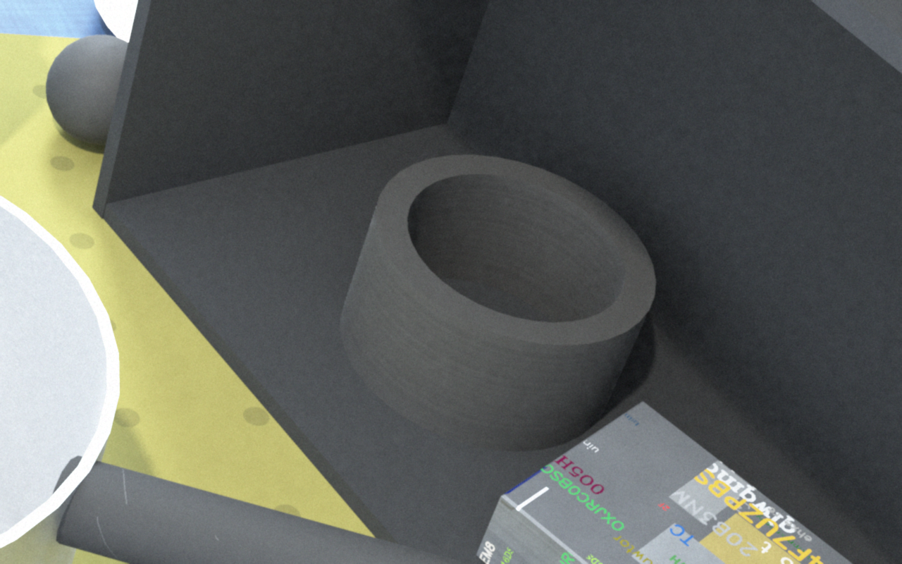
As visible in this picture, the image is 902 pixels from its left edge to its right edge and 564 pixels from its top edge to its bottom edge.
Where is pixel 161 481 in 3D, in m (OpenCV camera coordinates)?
(-0.070, 0.048, 0.502)

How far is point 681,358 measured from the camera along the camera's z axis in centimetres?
74.7

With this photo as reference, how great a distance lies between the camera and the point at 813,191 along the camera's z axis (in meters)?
0.687

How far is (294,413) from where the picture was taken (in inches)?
26.29

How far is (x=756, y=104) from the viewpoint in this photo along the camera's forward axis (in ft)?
2.286

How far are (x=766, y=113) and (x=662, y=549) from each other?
15.9 cm

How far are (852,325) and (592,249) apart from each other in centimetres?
9.3

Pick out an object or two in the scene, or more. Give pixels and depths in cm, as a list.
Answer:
- ball (86, 86): 73.1 cm

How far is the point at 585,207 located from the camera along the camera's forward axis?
717mm

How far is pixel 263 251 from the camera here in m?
0.727

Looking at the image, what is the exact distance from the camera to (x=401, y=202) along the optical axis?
2.261 ft

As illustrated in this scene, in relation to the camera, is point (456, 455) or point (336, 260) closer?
point (456, 455)

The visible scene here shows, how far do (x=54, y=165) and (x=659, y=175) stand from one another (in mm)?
217

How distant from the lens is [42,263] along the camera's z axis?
565 millimetres

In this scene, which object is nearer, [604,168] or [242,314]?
[242,314]

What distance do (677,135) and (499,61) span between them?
0.093 metres

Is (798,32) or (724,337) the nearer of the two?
(798,32)

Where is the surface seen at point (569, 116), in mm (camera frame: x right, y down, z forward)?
(44, -61, 767)
